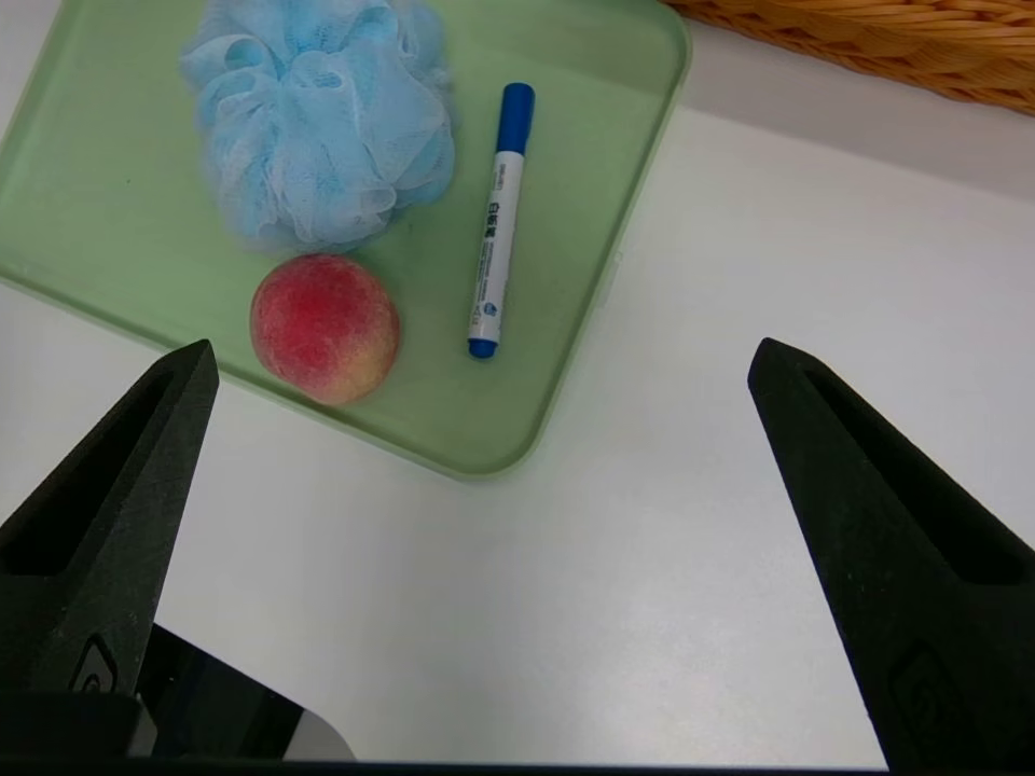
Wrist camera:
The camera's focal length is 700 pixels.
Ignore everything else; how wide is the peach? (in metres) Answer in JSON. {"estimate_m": 0.073}
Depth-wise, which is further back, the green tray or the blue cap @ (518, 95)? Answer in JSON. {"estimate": "green tray"}
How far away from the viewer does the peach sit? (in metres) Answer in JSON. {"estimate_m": 0.318}
